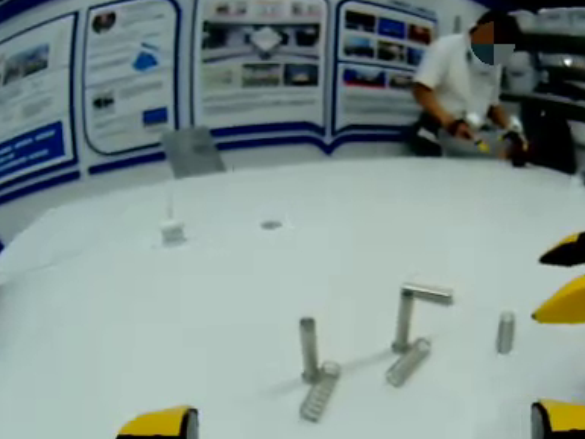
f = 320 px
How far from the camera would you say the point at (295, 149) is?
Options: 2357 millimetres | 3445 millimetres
2357 millimetres
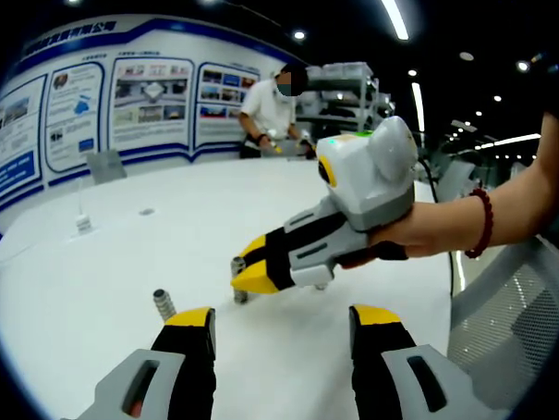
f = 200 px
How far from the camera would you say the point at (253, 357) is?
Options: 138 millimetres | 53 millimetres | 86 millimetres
138 millimetres
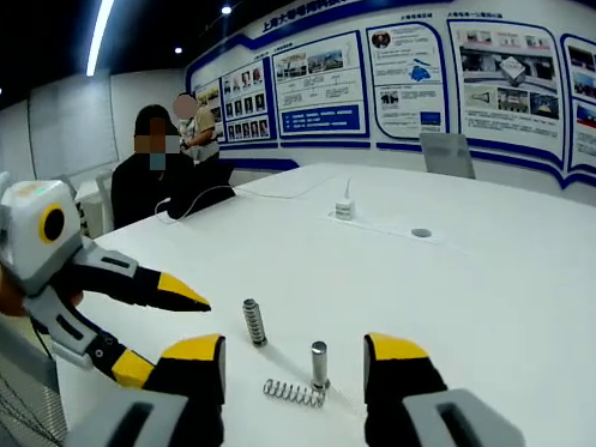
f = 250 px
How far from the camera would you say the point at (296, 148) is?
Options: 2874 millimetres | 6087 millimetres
2874 millimetres
